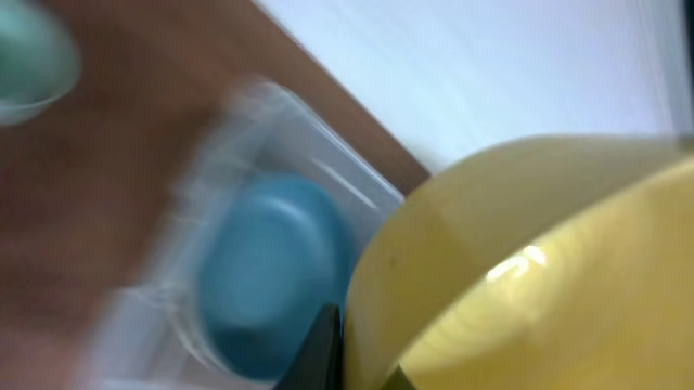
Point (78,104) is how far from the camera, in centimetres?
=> ~30.6 centimetres
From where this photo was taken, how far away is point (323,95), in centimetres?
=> ~52.7 centimetres
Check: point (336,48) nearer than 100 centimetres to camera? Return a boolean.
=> True
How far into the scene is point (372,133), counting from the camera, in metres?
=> ~0.599 metres
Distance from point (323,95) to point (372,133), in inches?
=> ~4.5 inches
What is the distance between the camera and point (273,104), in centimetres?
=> ~45.9 centimetres
